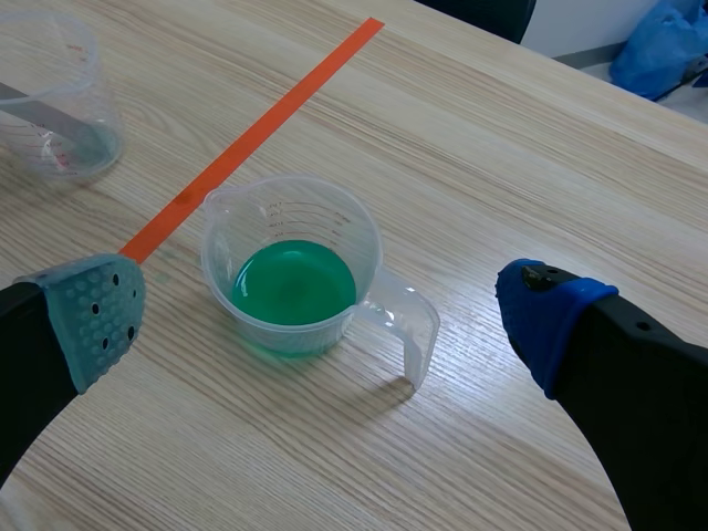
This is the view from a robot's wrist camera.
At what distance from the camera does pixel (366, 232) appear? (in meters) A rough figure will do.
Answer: I'd say 0.25 m.
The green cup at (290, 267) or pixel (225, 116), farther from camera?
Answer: Pixel (225, 116) lies farther out.
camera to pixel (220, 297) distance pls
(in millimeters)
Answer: 212 mm, roughly.
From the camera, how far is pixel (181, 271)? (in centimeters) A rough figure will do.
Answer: 30 cm or so.
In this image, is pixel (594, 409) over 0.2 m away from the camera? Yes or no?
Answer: No
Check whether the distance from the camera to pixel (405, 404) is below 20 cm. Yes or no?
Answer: No
